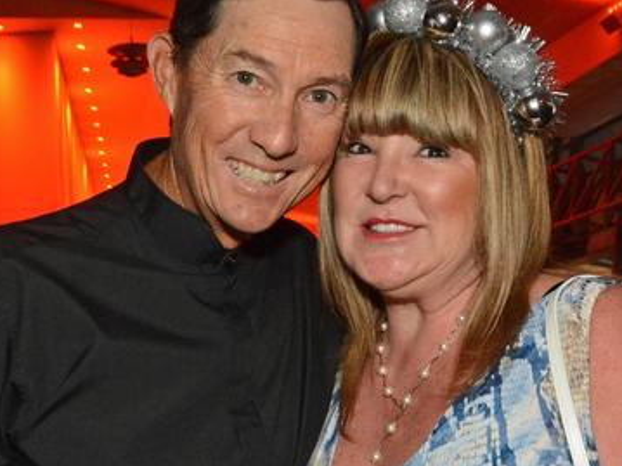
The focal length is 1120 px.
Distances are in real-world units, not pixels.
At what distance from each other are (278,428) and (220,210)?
41 cm

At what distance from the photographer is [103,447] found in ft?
5.75

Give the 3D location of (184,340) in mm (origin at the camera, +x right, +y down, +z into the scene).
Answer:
(-210, 178, 1857)

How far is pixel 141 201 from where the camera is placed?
199 cm

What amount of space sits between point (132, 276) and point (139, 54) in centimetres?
1107

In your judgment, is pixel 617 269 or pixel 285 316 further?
pixel 617 269

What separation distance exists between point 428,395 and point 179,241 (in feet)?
1.72

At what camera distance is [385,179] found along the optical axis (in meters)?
1.97

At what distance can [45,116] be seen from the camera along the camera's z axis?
13501mm

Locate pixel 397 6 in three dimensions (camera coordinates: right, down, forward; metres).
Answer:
(0.16, -0.42, 2.08)

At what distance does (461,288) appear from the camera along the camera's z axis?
2095mm

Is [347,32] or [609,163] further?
[609,163]

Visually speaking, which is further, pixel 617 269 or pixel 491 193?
pixel 617 269

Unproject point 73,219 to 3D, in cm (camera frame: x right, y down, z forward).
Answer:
(-42, -2, 196)

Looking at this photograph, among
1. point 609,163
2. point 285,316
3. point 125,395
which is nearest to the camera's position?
point 125,395

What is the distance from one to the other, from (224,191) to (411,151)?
1.13 feet

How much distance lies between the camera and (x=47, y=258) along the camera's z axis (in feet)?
6.01

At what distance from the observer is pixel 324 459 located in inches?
79.6

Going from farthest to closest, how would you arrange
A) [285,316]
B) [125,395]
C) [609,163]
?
[609,163], [285,316], [125,395]

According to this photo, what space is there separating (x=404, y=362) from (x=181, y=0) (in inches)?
31.3

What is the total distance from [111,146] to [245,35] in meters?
19.0

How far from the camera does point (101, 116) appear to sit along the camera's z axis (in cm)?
1837

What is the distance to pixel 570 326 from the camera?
5.83 ft
